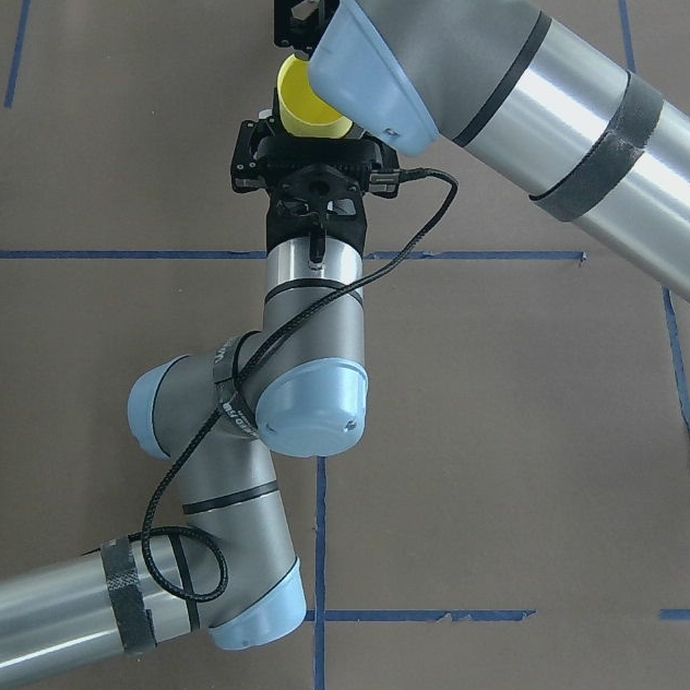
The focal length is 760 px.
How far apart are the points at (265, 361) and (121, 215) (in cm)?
47.4
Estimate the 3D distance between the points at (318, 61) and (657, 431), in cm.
61.6
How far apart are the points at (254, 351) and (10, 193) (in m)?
0.55
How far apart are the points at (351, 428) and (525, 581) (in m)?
0.36
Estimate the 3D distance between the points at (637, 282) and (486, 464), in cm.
28.6
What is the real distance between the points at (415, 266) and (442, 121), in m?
0.51
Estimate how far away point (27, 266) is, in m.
0.89
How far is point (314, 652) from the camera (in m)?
0.74
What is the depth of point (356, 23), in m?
0.36
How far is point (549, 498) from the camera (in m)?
0.80
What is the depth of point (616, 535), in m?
0.79
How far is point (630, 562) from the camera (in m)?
0.78
